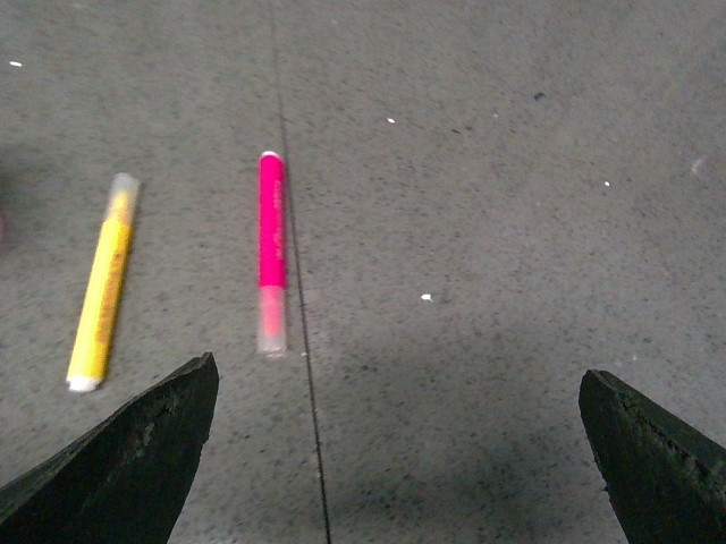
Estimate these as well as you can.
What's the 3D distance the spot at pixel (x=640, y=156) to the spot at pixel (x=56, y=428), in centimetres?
42.9
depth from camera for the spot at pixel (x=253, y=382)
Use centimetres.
24.3
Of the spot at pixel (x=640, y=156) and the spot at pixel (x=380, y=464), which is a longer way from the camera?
spot at pixel (x=640, y=156)
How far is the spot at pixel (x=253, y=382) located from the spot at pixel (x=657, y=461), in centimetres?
20.0
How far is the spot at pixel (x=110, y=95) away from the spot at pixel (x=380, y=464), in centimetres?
32.2
